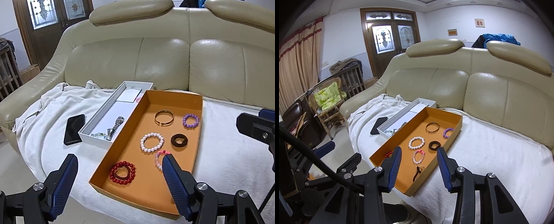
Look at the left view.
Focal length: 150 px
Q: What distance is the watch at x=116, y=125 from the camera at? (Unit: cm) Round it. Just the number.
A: 48
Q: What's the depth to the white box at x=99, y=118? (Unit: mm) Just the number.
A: 520
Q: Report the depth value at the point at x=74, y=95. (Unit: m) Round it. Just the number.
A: 0.67
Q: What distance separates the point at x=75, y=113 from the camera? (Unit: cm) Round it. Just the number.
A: 58
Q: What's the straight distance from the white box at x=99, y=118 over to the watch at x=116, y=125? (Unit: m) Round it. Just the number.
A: 0.08
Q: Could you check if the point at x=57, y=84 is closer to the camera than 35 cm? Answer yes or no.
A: No.
